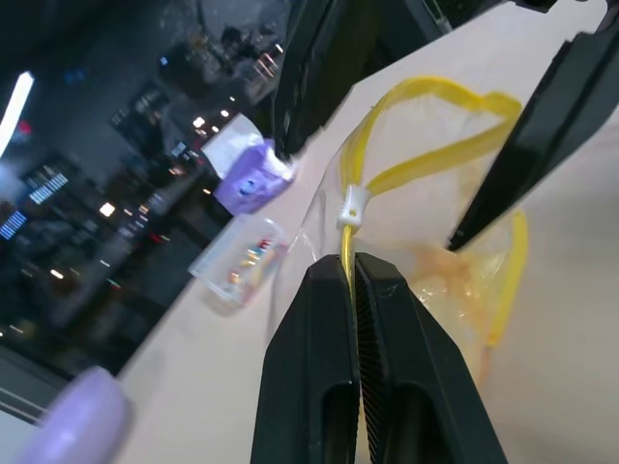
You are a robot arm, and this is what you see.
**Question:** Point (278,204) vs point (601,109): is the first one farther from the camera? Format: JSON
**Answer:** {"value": true}

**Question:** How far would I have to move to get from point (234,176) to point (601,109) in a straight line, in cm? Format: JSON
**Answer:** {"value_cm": 57.2}

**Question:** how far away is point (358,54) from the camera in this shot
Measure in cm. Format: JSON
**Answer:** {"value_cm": 11.7}

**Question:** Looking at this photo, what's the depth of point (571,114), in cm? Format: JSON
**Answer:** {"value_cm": 8.7}

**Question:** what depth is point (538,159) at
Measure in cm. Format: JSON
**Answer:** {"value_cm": 8.8}

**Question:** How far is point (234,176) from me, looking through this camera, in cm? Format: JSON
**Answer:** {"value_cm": 62.5}

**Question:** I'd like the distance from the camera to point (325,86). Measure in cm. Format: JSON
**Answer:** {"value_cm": 10.8}

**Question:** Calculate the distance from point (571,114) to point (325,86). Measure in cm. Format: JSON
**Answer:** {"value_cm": 6.2}

